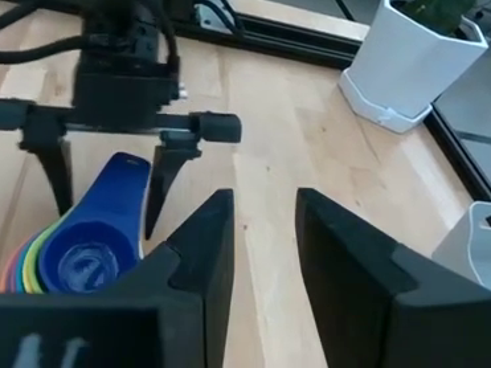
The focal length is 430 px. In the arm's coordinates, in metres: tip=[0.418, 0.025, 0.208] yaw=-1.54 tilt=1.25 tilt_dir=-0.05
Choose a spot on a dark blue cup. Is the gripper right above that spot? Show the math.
Dark blue cup: pixel (80, 264)
Spot straight below the gripper: below the picture
Error right in the picture ≈ -0.058 m
Error up in the picture ≈ 0.067 m
Picture right, in the arm's axes = (cos(yaw), sin(yaw)) = (cos(-1.54), sin(-1.54)) = (0.031, -1.000)
Picture up, in the arm's axes = (-sin(yaw), cos(yaw)) = (1.000, 0.031)
Move = error right × picture right + error up × picture up = -0.058 × (0.031, -1.000) + 0.067 × (1.000, 0.031) = (0.065, 0.060) m
Goal = tip + move = (0.418, 0.025) + (0.065, 0.060) = (0.483, 0.085) m
Distance to move = √(0.065² + 0.060²) = 0.088 m
Lined up (within 0.02 m)? 0.088 ≥ 0.02, so no
